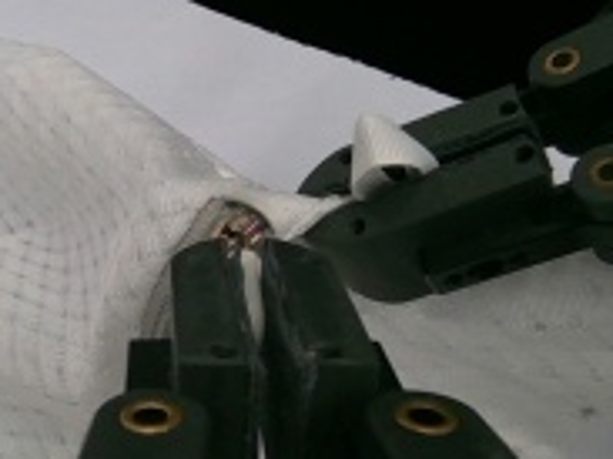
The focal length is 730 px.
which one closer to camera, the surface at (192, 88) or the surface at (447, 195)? the surface at (447, 195)
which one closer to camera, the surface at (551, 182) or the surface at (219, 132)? the surface at (551, 182)
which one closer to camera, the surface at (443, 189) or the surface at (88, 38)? the surface at (443, 189)
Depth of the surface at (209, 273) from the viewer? 9.3 centimeters
